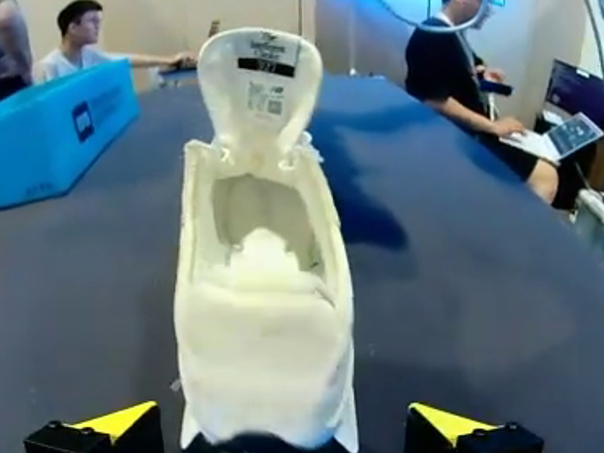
* **camera-to-spot at pixel (406, 174) distance (inches):** 16.2
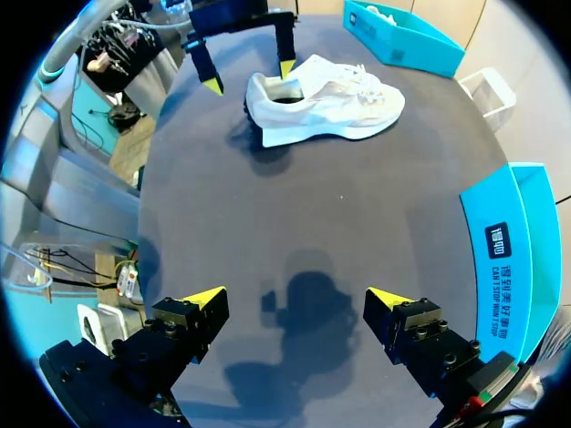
* **camera-to-spot at pixel (370, 176) distance (inches):** 11.2
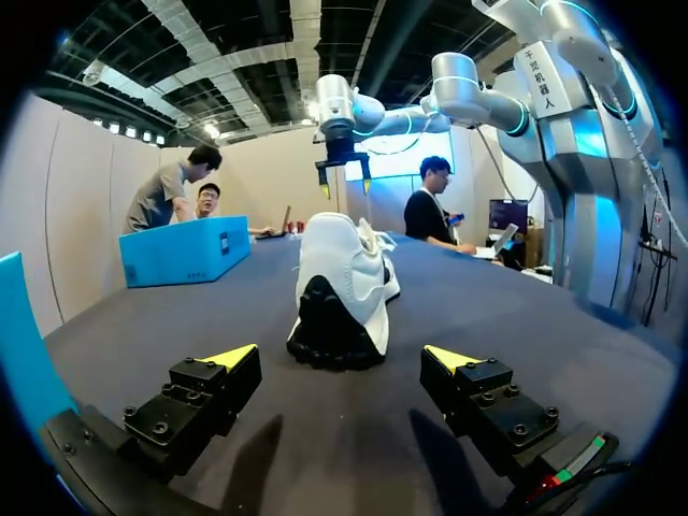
* **camera-to-spot at pixel (298, 357) distance (inches):** 7.5
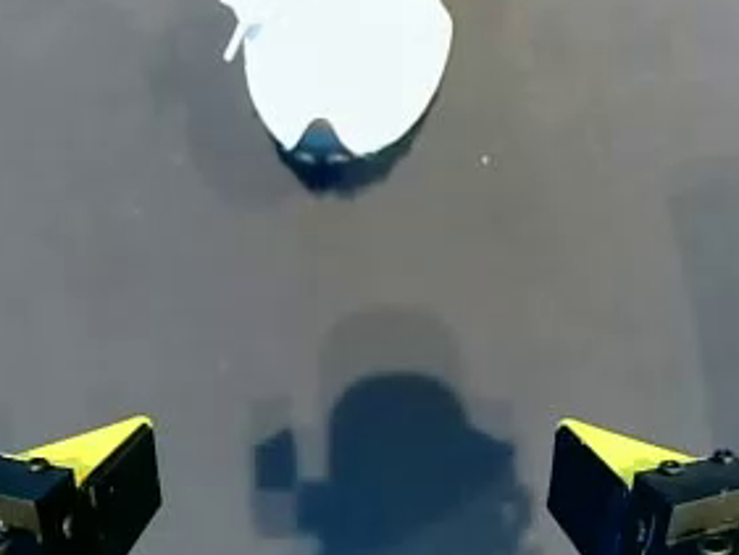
* **camera-to-spot at pixel (224, 337) distance (inches):** 10.8
